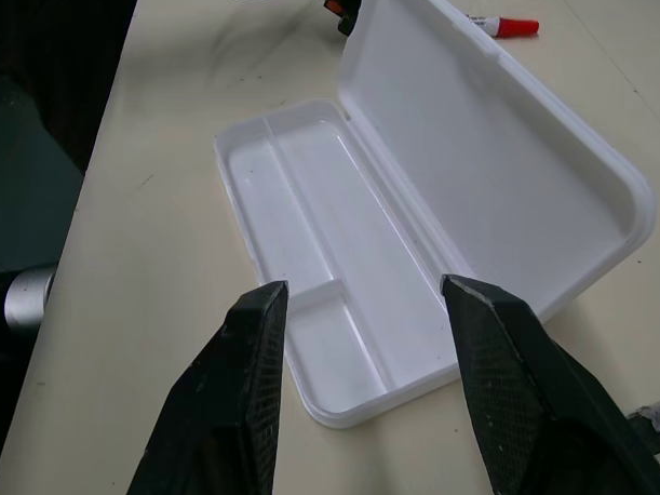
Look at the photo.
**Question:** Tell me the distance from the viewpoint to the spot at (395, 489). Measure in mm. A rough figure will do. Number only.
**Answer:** 172

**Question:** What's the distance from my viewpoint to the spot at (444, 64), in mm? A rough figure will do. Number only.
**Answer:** 195

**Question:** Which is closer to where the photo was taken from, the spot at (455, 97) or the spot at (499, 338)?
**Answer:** spot at (499, 338)

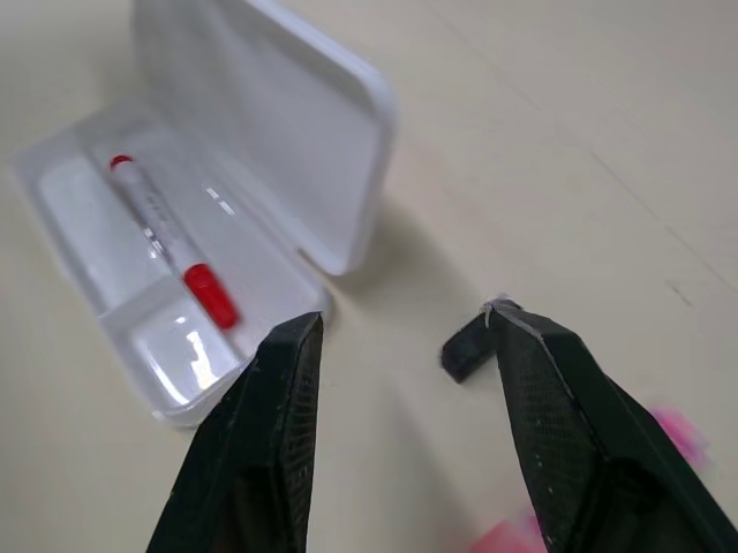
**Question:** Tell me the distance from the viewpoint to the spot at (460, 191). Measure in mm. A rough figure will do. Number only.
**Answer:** 245

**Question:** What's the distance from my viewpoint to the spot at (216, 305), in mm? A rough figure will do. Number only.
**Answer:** 201

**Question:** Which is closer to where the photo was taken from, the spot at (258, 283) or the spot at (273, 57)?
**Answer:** spot at (273, 57)

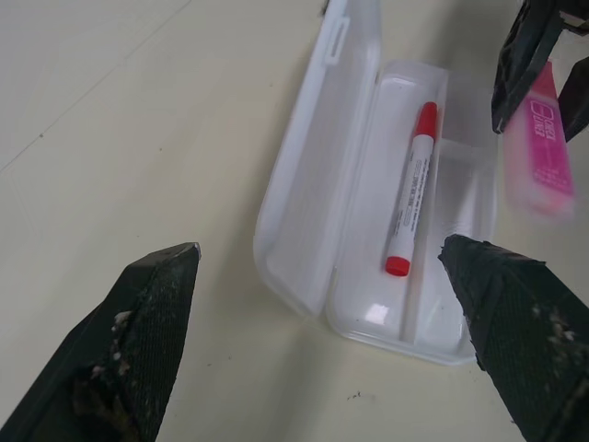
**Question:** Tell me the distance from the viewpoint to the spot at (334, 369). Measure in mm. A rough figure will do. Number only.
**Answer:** 194

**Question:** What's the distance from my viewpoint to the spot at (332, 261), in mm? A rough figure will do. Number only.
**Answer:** 211

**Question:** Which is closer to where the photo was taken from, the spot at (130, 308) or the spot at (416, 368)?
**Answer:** spot at (130, 308)

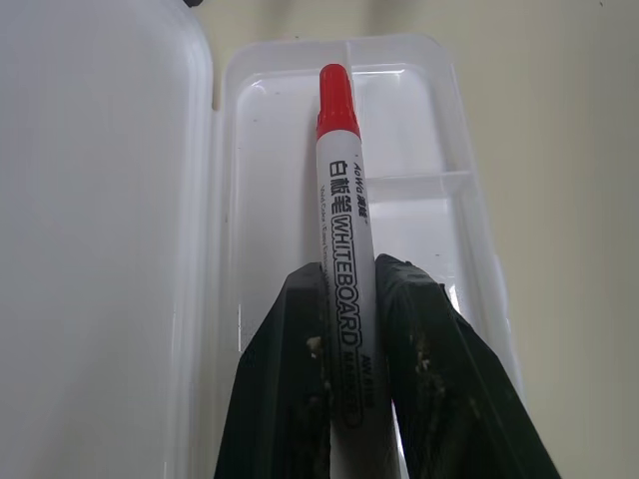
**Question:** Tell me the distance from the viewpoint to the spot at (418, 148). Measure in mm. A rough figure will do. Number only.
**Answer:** 146

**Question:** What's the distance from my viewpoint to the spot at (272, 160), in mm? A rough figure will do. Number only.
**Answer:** 148

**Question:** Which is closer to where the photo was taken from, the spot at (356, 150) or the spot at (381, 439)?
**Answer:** spot at (381, 439)

